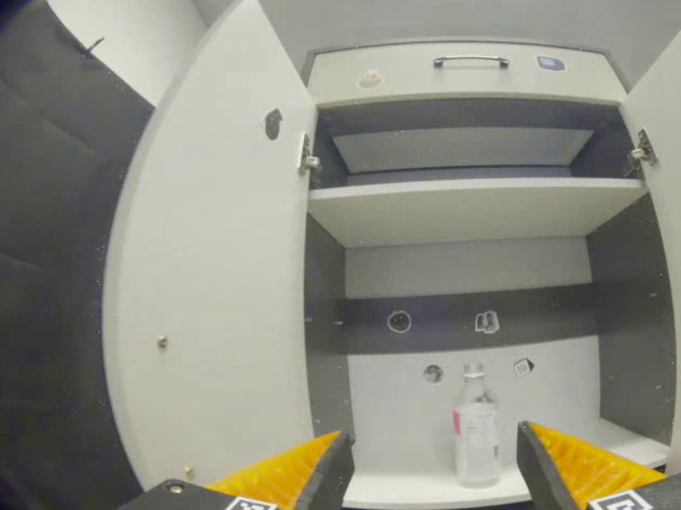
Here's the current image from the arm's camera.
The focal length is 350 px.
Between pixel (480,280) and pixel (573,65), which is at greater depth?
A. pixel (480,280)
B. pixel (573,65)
A
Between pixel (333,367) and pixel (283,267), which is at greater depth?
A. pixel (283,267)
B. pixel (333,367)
B
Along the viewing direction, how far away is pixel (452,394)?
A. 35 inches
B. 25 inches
B
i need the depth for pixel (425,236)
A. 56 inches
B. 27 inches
B
